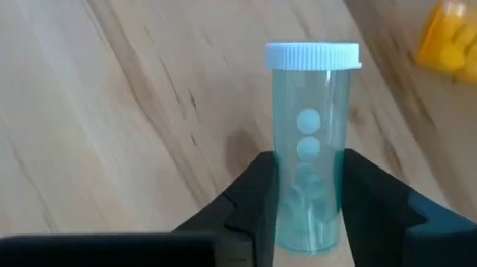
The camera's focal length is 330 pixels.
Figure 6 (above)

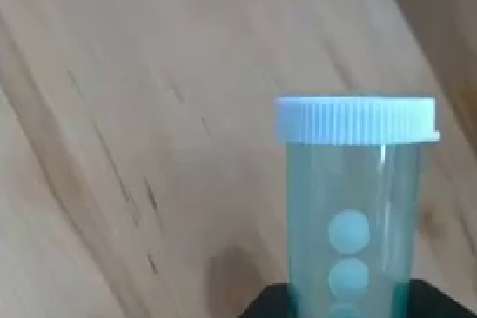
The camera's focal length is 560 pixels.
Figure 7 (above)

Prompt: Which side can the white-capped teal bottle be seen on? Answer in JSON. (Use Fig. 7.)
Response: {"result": "right"}

